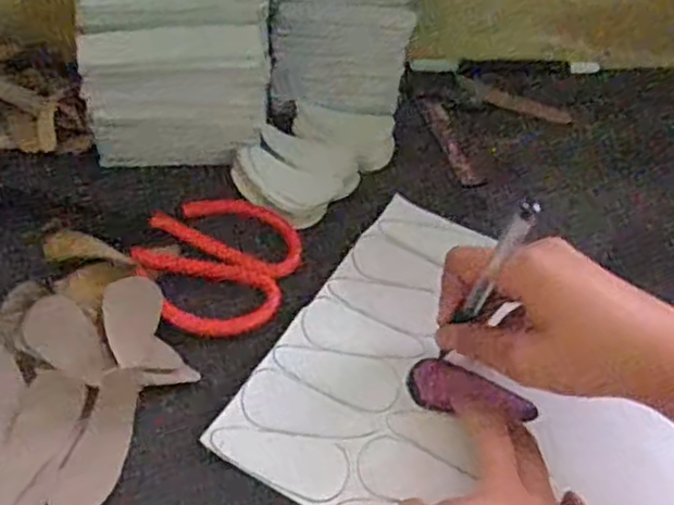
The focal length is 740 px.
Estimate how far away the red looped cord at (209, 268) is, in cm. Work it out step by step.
Edge pixels: (130, 253), (303, 253)
Physical size ≈ 10.6 cm
Size in the image = 303 - 130 = 173 px
Distance from the camera = focal length · physical size / size in the image = 740 · 10.6 / 173 = 45.3 cm
